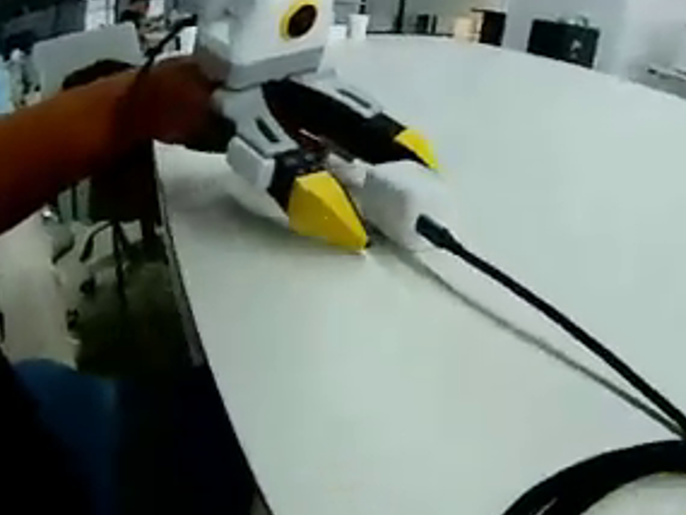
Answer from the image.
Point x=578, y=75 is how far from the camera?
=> 110.4 centimetres
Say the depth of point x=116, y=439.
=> 35.4 centimetres
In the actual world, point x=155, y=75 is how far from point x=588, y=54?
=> 287.3 centimetres
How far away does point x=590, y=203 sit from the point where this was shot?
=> 34.2 centimetres
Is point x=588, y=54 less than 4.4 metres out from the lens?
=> Yes
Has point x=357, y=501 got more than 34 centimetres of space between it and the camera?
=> No
